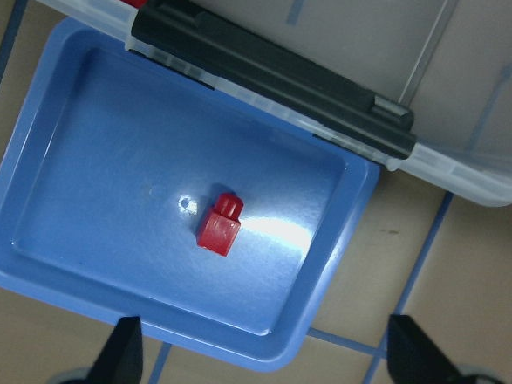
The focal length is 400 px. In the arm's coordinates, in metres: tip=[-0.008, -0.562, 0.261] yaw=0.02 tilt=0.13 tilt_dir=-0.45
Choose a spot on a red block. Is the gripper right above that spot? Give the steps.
Red block: pixel (221, 224)
Where the gripper would land: (219, 194)
Error right in the picture ≈ -0.001 m
Error up in the picture ≈ -0.027 m
Picture right, in the arm's axes = (cos(yaw), sin(yaw)) = (cos(0.02), sin(0.02)) = (1.000, 0.020)
Picture up, in the arm's axes = (-sin(yaw), cos(yaw)) = (-0.020, 1.000)
Move = error right · picture right + error up · picture up = -0.001 · (1.000, 0.020) + (-0.027) · (-0.020, 1.000) = (0.000, -0.027) m
Target = tip + move = (-0.008, -0.562) + (0.000, -0.027) = (-0.008, -0.589) m
Distance to move = √(0.000² + (-0.027)²) = 0.027 m
Lined up (within 0.02 m)? 0.027 ≥ 0.02, so no
